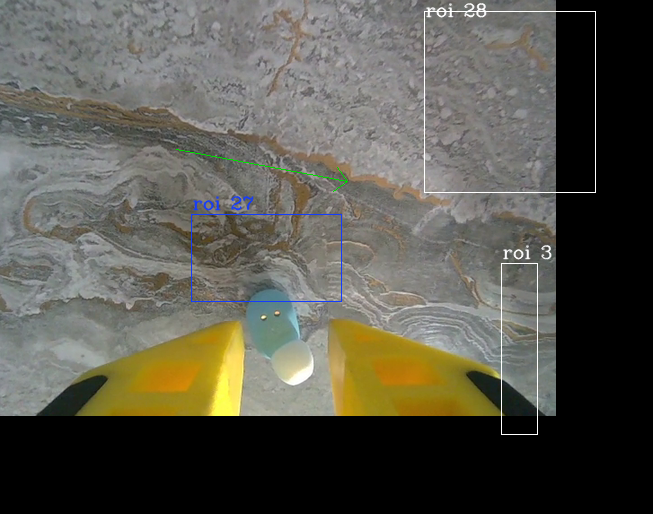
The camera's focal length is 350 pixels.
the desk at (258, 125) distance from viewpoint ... 9.6 centimeters
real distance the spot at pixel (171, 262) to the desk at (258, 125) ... 4.7 centimeters
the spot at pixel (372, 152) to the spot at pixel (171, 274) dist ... 7.0 centimeters
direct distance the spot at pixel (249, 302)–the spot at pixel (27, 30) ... 9.1 centimeters
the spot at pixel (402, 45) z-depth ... 9.4 centimeters
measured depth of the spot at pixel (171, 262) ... 10.5 centimeters
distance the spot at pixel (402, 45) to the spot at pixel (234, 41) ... 4.5 centimeters
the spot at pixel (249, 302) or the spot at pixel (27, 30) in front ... The spot at pixel (27, 30)
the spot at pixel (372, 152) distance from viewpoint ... 10.3 centimeters
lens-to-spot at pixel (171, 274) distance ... 10.6 centimeters
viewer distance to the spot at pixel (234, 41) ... 8.9 centimeters
